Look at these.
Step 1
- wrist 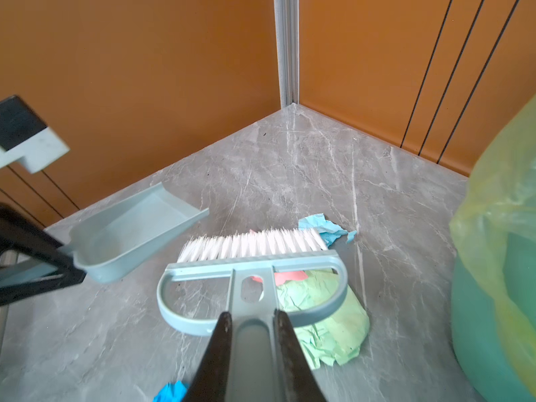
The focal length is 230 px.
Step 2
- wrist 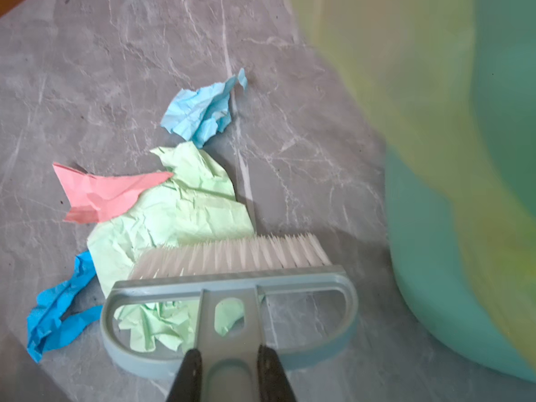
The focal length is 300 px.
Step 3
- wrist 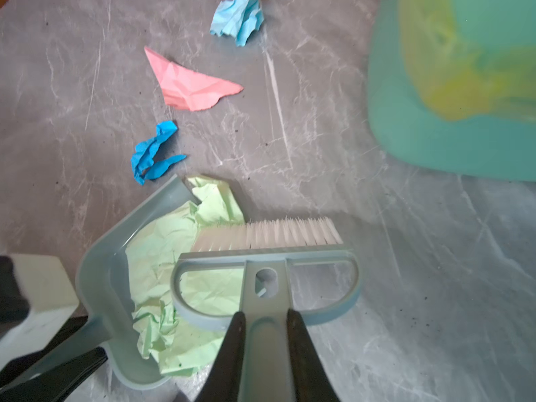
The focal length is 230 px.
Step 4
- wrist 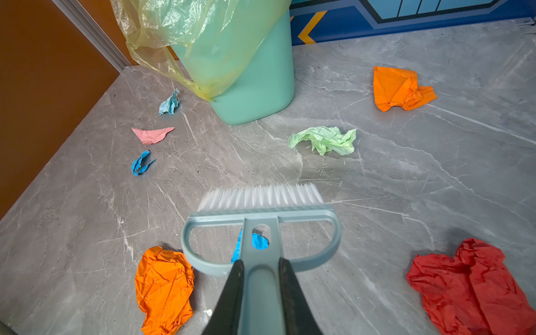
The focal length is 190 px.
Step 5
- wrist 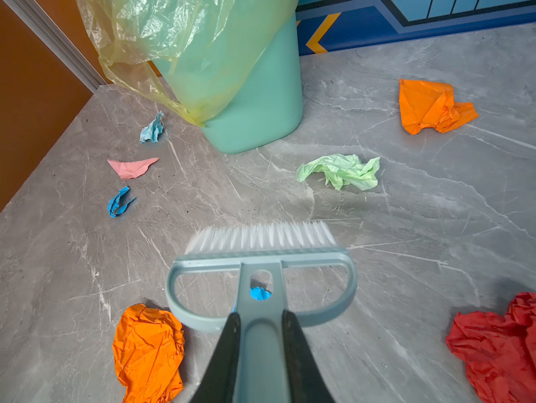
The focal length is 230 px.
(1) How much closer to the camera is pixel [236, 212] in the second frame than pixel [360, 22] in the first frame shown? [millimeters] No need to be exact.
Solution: 236 mm
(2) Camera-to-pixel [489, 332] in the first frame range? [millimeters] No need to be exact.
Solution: Roughly 187 mm
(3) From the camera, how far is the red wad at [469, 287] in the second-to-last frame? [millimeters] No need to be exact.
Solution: Roughly 197 mm
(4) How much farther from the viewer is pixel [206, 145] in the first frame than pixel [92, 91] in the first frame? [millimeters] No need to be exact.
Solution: Roughly 201 mm
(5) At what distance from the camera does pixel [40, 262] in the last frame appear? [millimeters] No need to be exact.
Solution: Roughly 416 mm
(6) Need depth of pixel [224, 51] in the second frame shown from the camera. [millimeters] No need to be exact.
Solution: Roughly 302 mm
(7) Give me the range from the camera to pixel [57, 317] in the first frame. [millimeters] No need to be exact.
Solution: Roughly 308 mm
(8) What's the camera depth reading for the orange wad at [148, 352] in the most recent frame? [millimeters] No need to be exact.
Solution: Roughly 268 mm
